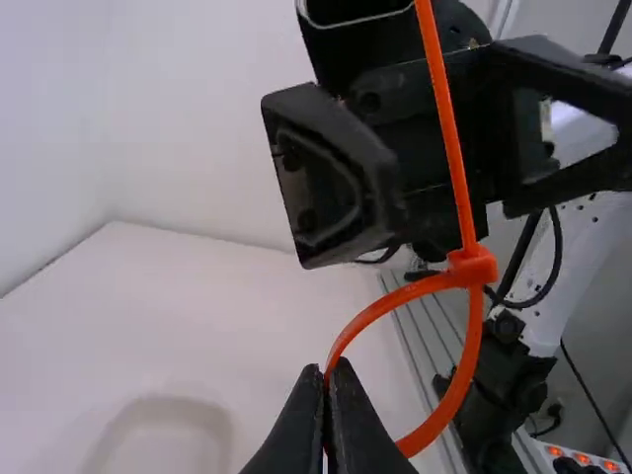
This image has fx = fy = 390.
Looking at the spot at column 39, row 208 and the spot at column 131, row 239, the one further back is the spot at column 131, row 239.
When the spot at column 517, row 423 and the spot at column 281, row 222 are compared by distance to the camera, the closer is the spot at column 517, row 423.
The depth of the spot at column 196, row 170 minus the depth of the spot at column 384, row 90 comes out to 0.775 m.
